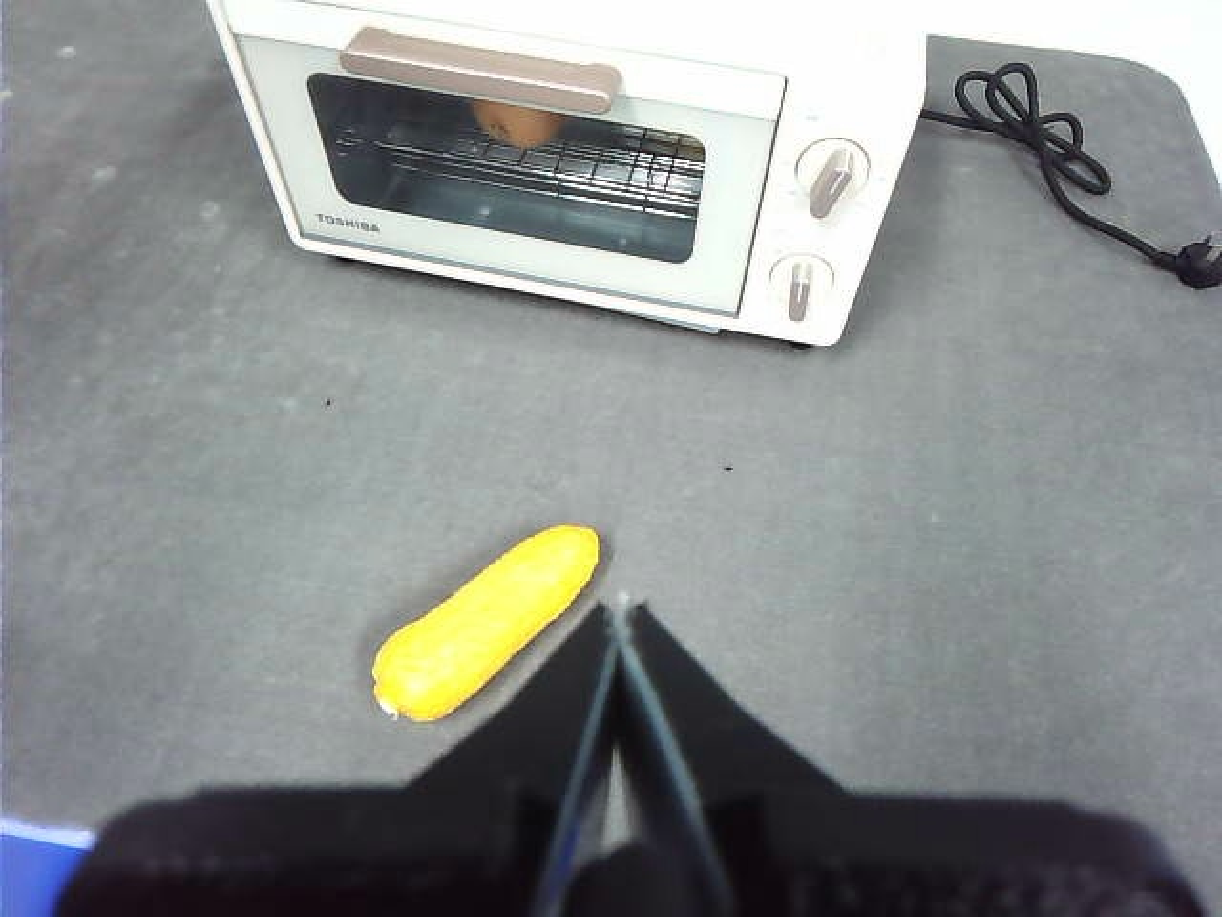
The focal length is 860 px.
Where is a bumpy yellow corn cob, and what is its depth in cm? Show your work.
Location: (484, 621)
Edge pixels: (379, 703), (600, 545)
Size in the image = sqrt((600 - 379)^2 + (703 - 545)^2) = 272 px
Real size: about 13.2 cm
Distance = focal length * real size / size in the image = 860 * 13.2 / 272 = 41.7 cm
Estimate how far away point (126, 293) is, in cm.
57.0
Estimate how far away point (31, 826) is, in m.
0.38
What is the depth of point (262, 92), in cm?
47.7
